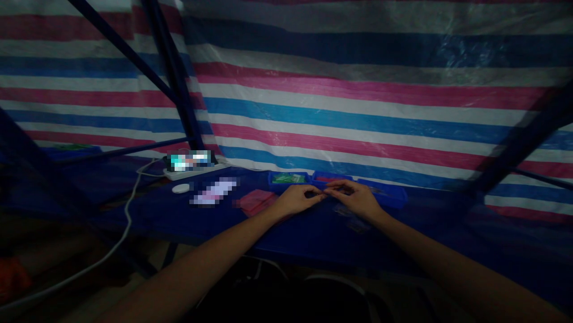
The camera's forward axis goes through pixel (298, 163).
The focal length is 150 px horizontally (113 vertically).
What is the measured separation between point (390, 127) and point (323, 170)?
0.336 m

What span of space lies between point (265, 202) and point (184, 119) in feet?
1.775

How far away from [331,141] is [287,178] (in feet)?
0.901

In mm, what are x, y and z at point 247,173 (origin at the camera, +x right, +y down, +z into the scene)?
(-262, 68, 744)

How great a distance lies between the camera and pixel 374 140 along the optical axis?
0.590 metres

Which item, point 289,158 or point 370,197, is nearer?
point 370,197

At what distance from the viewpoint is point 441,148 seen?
53.4 centimetres

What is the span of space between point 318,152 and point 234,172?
1.435 feet

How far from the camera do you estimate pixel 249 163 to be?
0.709 m

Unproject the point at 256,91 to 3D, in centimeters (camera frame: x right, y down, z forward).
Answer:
(-15.1, -34.1, 52.1)

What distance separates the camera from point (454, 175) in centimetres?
55.7

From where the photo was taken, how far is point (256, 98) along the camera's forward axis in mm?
530

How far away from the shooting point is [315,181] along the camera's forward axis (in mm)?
501

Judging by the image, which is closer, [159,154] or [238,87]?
[238,87]

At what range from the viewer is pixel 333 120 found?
1.825ft

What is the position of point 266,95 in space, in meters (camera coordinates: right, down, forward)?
(-0.118, -0.324, 0.526)

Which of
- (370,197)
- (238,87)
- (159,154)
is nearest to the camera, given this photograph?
(370,197)

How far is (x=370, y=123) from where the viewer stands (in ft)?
1.817

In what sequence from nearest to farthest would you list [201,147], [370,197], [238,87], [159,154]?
[370,197]
[238,87]
[201,147]
[159,154]

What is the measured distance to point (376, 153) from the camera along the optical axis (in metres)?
0.605

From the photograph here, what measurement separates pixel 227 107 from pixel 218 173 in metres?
0.367

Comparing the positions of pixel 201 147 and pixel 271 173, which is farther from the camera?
pixel 201 147

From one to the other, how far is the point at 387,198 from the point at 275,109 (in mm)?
546
